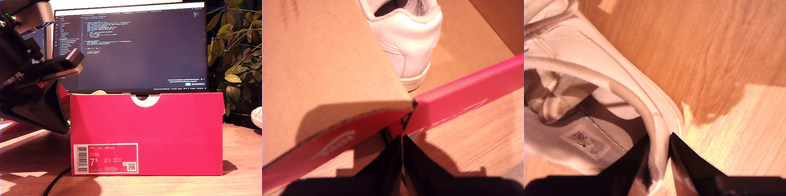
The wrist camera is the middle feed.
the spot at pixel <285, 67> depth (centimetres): 12
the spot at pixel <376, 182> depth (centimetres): 6
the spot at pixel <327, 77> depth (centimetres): 11
